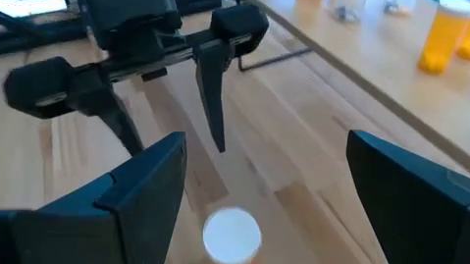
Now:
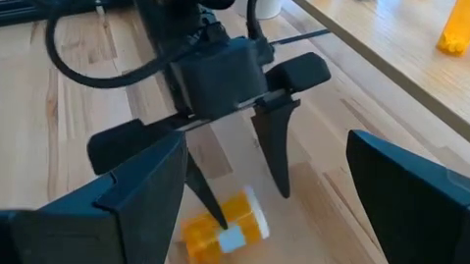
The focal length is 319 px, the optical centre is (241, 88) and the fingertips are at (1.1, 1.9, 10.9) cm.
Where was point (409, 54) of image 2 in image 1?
[391, 73]
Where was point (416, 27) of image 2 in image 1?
[397, 46]
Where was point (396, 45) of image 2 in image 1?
[379, 65]
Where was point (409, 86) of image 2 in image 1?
[392, 105]
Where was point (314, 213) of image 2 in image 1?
[310, 231]
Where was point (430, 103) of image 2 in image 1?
[413, 121]
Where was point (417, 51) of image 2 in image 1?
[399, 70]
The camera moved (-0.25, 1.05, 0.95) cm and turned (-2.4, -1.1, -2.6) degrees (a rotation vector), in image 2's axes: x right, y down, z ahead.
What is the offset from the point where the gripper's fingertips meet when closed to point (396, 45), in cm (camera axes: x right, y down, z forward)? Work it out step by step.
In image 1: (379, 65)
Lens distortion: small
Without the rotation = (379, 65) rotated by (2.4, 1.1, 2.6) degrees = (388, 58)
Shift in y = 58 - 45 = 13 px
Pixels from centre = 58 - 88 = -30 px
Depth = (focal length × move down - pixels from centre × move ahead) / shift = (319 × 1.05 - (-30) × 0.95) / 13 = (334.95 - (-28.5)) / 13 = 363.45 / 13 = 28.0 cm
Right of the camera ≈ 13.8 cm
Down from the camera ≈ -3.8 cm
Offset = (right, down, depth) - fingertips = (13.8, -3.8, 28.0) - (1.1, 1.9, 10.9) = (12.7, -5.7, 17.1) cm
Between the fingers? no
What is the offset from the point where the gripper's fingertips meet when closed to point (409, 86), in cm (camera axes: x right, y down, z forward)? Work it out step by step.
In image 1: (392, 105)
Lens distortion: small
Without the rotation = (392, 105) rotated by (2.4, 1.1, 2.6) degrees = (399, 99)
Shift in y = 99 - 86 = 13 px
Pixels from centre = 99 - 88 = 11 px
Depth = (focal length × move down - pixels from centre × move ahead) / shift = (319 × 1.05 - 11 × 0.95) / 13 = (334.95 - 10.45) / 13 = 324.5 / 13 = 25.0 cm
Right of the camera = (x - centre x) × depth / focal length = (409 - 241) × 25.0 / 319 = 13.2 cm
Down from the camera = (y - centre y) × depth / focal length = (86 - 88) × 25.0 / 319 = -0.2 cm
Offset = (right, down, depth) - fingertips = (13.2, -0.2, 25.0) - (1.1, 1.9, 10.9) = (12.1, -2.1, 14.1) cm
Between the fingers? no
